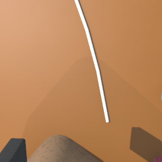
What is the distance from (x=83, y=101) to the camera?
0.23 m

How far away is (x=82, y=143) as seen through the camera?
243 millimetres

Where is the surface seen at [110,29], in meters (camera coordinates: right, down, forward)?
(0.027, -0.047, 0.221)

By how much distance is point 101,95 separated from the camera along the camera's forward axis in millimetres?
230

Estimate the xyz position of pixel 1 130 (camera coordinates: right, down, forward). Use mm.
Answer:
(-82, 51, 249)

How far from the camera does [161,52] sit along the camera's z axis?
0.721 ft

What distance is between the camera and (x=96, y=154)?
0.801 ft

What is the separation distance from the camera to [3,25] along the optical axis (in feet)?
0.76

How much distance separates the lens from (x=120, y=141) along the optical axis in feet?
0.78

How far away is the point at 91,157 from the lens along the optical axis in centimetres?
24.0

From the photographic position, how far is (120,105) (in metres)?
0.23

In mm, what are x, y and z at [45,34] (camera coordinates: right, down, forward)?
(-33, -43, 228)
